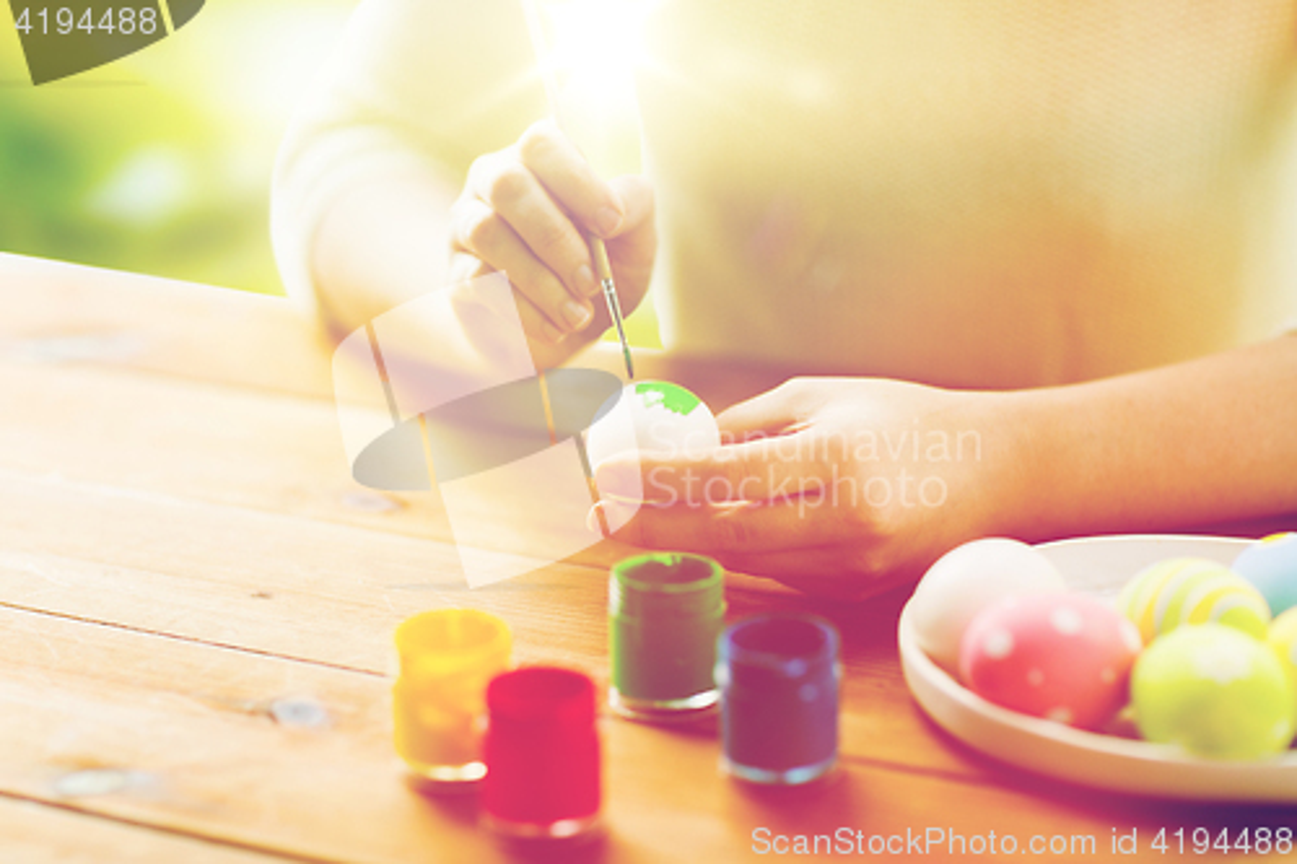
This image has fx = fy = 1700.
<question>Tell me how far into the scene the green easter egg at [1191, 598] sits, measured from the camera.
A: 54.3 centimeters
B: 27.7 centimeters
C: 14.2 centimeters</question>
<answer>A: 54.3 centimeters</answer>
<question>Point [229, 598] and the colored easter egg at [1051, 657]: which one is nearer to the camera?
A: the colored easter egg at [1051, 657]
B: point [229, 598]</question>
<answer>A: the colored easter egg at [1051, 657]</answer>
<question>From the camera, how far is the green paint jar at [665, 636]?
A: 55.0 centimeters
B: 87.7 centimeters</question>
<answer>A: 55.0 centimeters</answer>
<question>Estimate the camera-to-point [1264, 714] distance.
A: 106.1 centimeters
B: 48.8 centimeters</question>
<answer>B: 48.8 centimeters</answer>
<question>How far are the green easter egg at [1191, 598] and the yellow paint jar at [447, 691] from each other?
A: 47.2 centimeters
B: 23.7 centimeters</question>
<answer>B: 23.7 centimeters</answer>
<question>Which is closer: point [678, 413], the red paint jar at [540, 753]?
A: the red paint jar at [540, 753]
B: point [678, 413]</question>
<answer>A: the red paint jar at [540, 753]</answer>
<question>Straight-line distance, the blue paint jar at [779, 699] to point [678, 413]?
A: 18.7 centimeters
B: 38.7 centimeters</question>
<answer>A: 18.7 centimeters</answer>
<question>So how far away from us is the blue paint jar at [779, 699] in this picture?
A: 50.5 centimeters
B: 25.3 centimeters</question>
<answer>A: 50.5 centimeters</answer>
